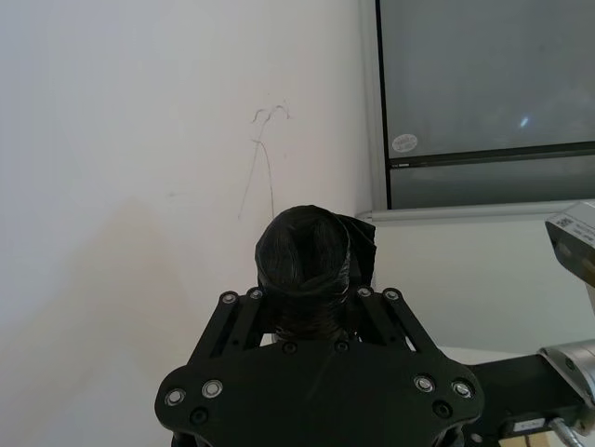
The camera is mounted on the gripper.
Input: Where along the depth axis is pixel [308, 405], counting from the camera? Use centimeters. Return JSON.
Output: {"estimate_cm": 10.2}
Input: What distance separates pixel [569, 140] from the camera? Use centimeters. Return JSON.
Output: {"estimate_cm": 114.9}
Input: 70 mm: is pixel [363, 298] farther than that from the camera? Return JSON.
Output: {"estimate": true}
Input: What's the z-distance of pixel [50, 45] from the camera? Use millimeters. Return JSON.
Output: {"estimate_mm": 168}
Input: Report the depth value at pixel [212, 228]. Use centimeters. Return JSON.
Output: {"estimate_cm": 30.1}
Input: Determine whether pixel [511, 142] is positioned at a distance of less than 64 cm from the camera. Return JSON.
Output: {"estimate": false}
